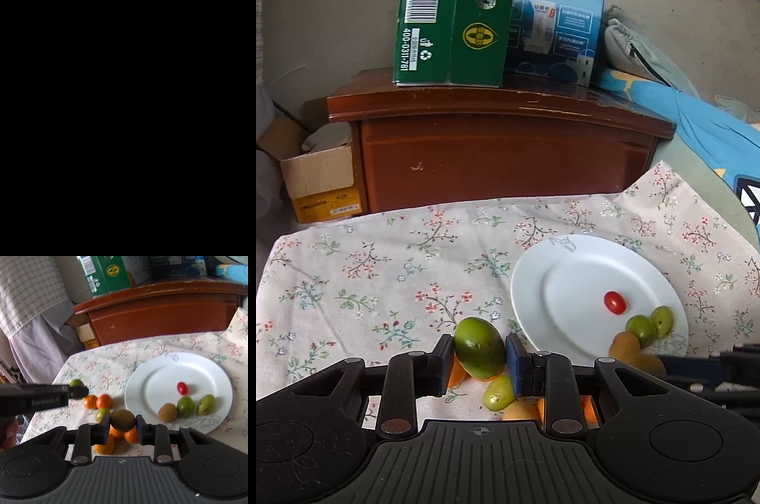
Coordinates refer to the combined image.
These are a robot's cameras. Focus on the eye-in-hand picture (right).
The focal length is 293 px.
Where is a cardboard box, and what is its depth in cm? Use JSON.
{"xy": [321, 184], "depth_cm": 41.0}
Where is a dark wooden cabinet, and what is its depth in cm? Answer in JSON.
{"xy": [501, 157], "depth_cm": 34.7}
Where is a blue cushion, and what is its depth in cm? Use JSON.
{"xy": [717, 137], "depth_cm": 28.6}
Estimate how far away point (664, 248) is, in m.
0.38
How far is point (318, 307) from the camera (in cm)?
25.4
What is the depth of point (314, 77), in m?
0.49
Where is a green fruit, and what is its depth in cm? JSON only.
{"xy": [478, 346], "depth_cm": 13.9}
